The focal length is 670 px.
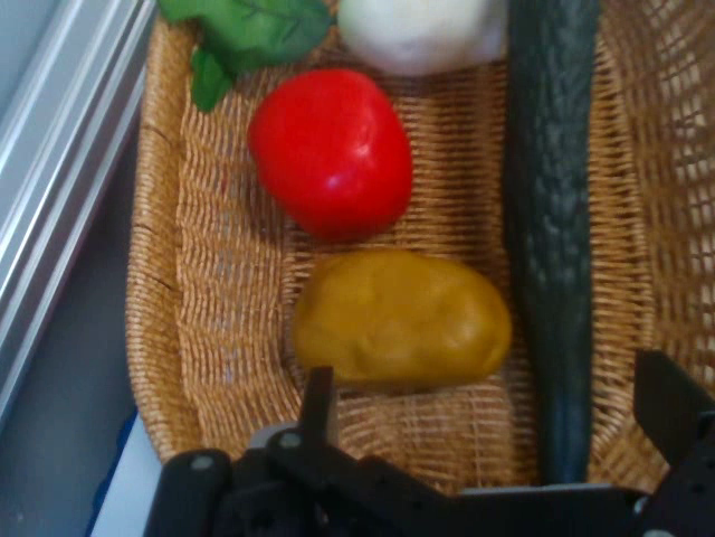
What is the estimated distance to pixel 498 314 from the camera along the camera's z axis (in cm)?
27.4

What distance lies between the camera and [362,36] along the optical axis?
0.32 meters

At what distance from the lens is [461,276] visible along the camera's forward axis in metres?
0.28

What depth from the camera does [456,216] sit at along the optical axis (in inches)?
13.17

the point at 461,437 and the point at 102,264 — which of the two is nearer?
the point at 461,437

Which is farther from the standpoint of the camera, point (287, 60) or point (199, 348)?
point (287, 60)

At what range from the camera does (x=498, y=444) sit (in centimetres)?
29.7

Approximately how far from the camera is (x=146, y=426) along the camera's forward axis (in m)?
0.26

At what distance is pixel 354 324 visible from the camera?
0.883ft

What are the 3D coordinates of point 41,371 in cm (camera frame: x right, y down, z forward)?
(-25.4, 8.4, 54.8)

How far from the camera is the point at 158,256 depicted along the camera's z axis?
287 mm

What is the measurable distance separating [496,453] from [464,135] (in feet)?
0.51

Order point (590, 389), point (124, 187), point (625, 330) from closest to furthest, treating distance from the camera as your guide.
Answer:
1. point (590, 389)
2. point (625, 330)
3. point (124, 187)

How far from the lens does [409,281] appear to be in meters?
0.27

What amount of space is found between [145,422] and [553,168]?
185mm

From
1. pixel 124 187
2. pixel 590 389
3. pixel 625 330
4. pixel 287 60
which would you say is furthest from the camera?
pixel 124 187

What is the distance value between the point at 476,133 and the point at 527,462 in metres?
0.16

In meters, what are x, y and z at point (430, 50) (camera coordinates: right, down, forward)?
(0.034, -0.103, 0.322)

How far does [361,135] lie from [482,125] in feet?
0.28

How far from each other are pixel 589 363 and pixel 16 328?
0.38 meters

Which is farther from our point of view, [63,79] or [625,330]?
[63,79]

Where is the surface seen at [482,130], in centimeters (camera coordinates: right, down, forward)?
(6.3, -7.0, 34.4)

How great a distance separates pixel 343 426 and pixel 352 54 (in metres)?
0.18
